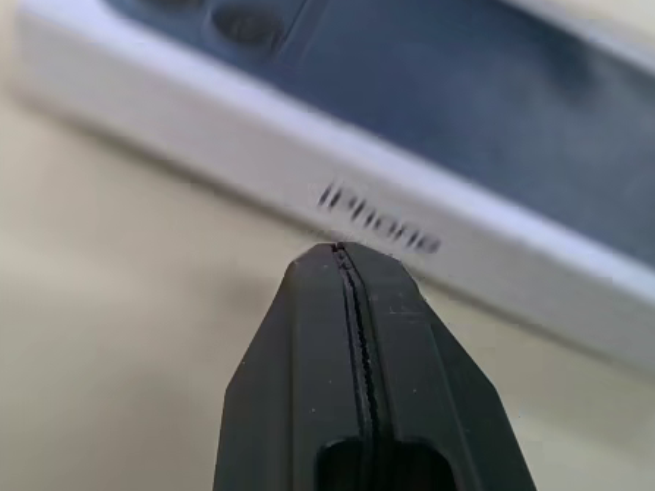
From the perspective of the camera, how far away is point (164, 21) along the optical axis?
11.2cm

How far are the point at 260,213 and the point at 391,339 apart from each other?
0.071 m

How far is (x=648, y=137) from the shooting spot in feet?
0.510

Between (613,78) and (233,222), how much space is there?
11.9 centimetres

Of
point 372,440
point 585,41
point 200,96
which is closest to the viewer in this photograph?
point 372,440

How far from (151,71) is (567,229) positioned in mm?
89

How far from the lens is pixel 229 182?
119 mm

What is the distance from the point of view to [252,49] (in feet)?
0.383

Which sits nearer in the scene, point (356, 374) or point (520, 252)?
point (356, 374)

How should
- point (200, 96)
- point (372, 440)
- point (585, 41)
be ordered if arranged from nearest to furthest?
point (372, 440) → point (200, 96) → point (585, 41)

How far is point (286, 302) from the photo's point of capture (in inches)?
3.04

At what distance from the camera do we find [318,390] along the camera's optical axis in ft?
0.202

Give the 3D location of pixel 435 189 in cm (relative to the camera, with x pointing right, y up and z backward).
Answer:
(2.1, 1.1, -11.4)

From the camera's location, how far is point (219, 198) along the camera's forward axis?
132 millimetres

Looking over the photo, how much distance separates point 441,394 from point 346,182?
0.057 m

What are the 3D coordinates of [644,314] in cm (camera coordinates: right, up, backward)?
(6.6, -1.4, -12.6)

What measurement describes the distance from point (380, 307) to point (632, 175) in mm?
98

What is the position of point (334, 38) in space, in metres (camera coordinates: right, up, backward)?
(0.002, 0.047, -0.128)

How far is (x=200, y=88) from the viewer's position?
107 millimetres

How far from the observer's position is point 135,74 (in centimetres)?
10.6

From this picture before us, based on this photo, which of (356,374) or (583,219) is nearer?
(356,374)
